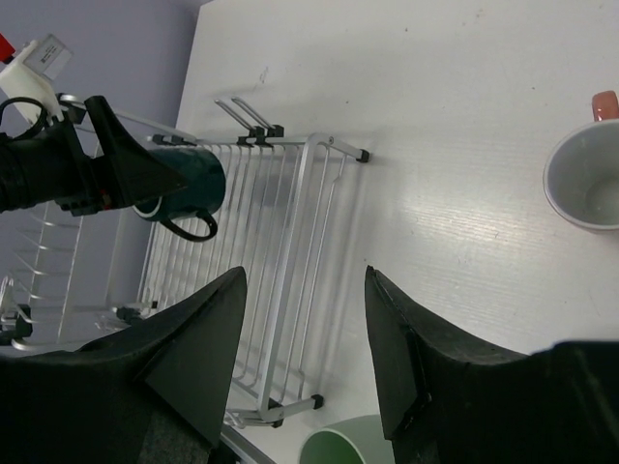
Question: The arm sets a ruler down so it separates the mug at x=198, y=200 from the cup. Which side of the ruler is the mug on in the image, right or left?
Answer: left

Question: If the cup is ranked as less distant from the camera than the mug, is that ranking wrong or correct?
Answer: correct

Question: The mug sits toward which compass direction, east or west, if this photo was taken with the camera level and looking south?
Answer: east

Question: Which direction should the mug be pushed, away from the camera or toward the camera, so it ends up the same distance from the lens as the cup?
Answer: toward the camera

